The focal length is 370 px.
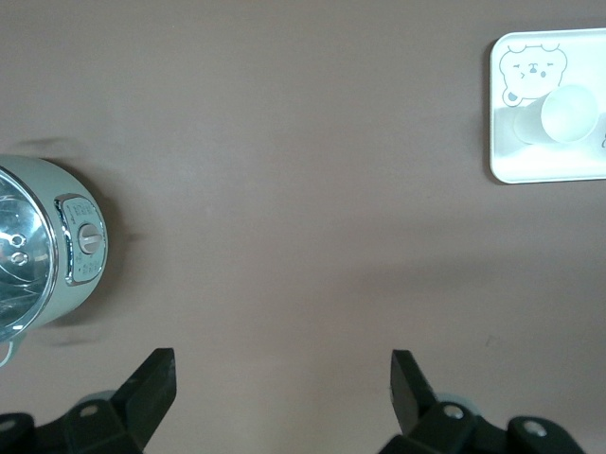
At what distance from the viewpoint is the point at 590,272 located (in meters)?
0.587

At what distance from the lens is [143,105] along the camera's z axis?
21.61 inches

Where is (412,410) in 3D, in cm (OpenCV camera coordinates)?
(3.4, 5.8, 11.8)

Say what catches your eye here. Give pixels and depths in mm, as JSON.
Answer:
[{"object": "tray", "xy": [501, 142], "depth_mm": 560}, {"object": "pot", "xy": [57, 251], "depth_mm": 437}]

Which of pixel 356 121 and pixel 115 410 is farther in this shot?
pixel 356 121

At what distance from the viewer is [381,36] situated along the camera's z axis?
544 millimetres

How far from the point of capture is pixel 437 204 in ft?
1.876

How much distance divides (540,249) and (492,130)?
8.09 inches

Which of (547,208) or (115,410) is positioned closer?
(115,410)

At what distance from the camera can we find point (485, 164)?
0.566 meters

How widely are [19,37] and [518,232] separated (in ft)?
2.660

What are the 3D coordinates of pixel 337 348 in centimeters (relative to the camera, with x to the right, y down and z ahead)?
(5.1, 19.0, 59.4)

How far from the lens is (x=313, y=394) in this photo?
60.2 centimetres

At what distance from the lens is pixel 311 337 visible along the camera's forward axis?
0.591 metres

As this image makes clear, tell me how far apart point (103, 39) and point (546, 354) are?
2.800 feet

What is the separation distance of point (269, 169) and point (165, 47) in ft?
0.775

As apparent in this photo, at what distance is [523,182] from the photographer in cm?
56.2
